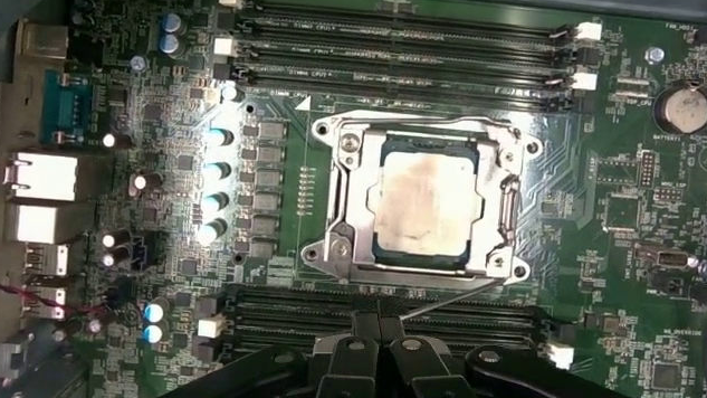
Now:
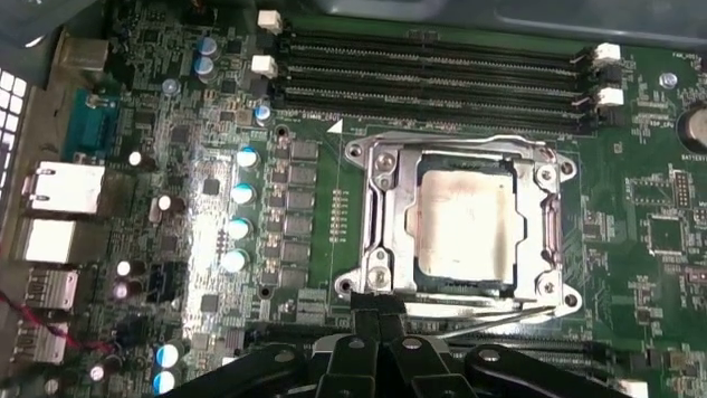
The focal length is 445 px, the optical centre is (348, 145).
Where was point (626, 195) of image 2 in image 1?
[588, 174]
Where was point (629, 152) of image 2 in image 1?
[599, 131]
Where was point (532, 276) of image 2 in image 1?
[484, 251]
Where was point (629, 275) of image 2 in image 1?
[579, 249]
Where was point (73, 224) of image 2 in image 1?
[55, 209]
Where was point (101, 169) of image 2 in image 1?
[74, 160]
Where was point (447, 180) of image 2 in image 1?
[409, 161]
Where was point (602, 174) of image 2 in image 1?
[568, 154]
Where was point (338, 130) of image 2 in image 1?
[307, 107]
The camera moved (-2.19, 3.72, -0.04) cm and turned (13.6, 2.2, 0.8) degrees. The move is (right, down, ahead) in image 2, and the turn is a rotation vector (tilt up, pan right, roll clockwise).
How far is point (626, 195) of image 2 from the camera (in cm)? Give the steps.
In image 1: (588, 174)
Lens distortion: small
Corrected for the turn = (588, 174) rotated by (-13.6, -2.2, -0.8) degrees = (577, 279)
Shift in y = 279 − 195 = 84 px
Pixels from centre = 279 − 145 = 134 px
Depth = (focal length × move down − pixels from centre × move ahead) ÷ shift = (445 × 3.72 − 134 × (-0.04)) ÷ 84 = (1655.4 − (-5.36)) ÷ 84 = 1660.76 ÷ 84 = 19.8 cm
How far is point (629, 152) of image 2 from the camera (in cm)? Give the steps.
In image 1: (599, 131)
Lens distortion: small
Corrected for the turn = (599, 131) rotated by (-13.6, -2.2, -0.8) degrees = (582, 234)
Shift in y = 234 − 152 = 82 px
Pixels from centre = 234 − 145 = 89 px
Depth = (focal length × move down − pixels from centre × move ahead) ÷ shift = (445 × 3.72 − 89 × (-0.04)) ÷ 82 = (1655.4 − (-3.56)) ÷ 82 = 1658.96 ÷ 82 = 20.2 cm
